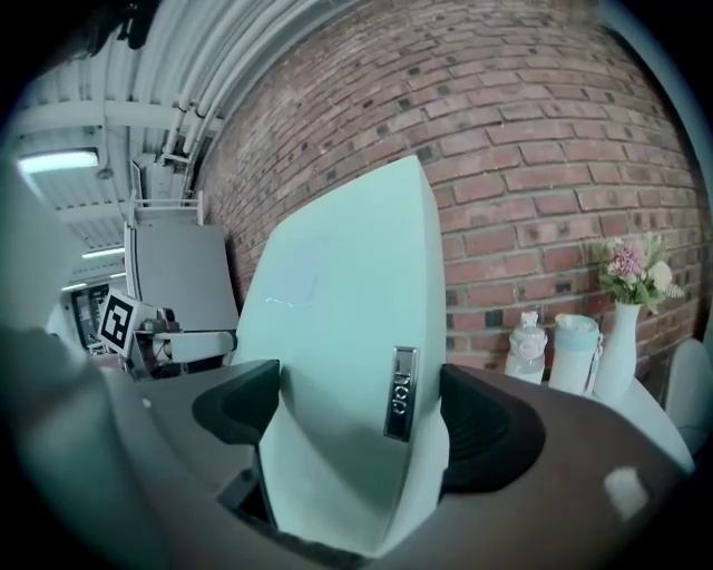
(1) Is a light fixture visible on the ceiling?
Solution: Yes, a lit fixture is visible on the ceiling.
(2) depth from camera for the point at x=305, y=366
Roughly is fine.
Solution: It's about 10 cm away.
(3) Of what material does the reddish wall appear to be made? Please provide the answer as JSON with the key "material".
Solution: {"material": "brick"}
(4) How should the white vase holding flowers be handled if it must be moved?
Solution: Grip gently and keep upright.
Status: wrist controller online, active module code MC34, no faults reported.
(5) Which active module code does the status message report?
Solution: Module code MC34
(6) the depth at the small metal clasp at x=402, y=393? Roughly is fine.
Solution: Roughly 7 cm from the viewpoint.
